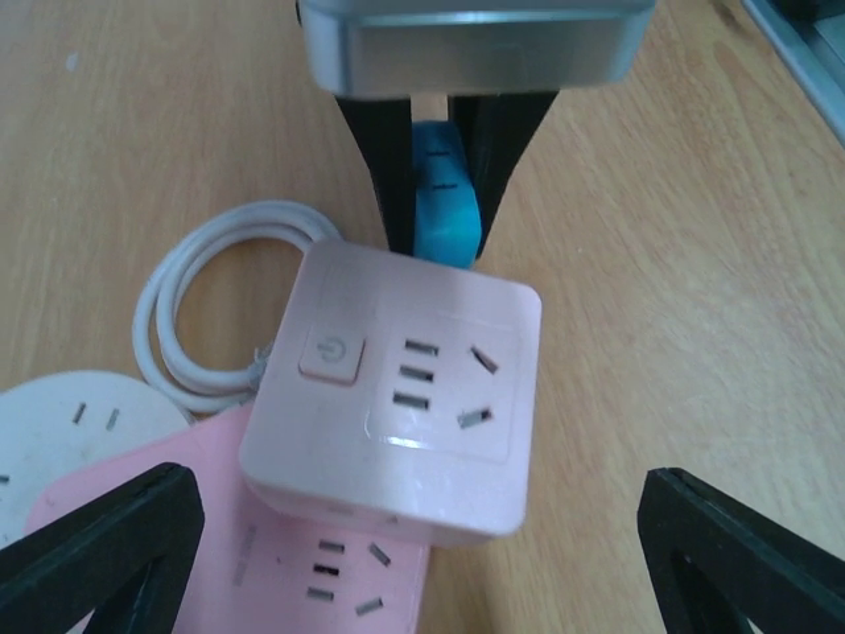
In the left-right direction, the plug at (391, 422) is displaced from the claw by 0.7 centimetres left.
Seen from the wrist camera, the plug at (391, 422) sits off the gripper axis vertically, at 0.4 centimetres up.
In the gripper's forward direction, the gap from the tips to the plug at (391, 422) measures 1.7 centimetres.
